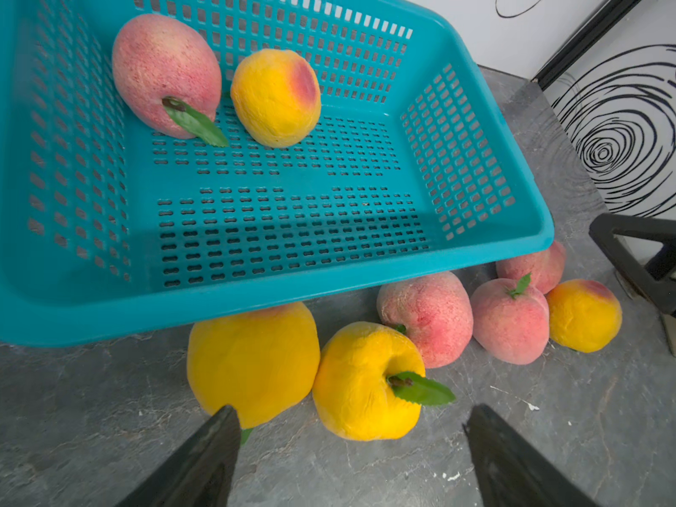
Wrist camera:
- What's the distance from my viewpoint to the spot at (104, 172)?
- The image puts the spot at (104, 172) at a depth of 18.7 cm.
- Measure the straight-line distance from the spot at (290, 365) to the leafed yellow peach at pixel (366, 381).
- Measured in 3D, the distance from the spot at (290, 365) to the leafed yellow peach at pixel (366, 381) is 4.8 cm.
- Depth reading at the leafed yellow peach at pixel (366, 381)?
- The leafed yellow peach at pixel (366, 381) appears at a camera distance of 17.0 cm.
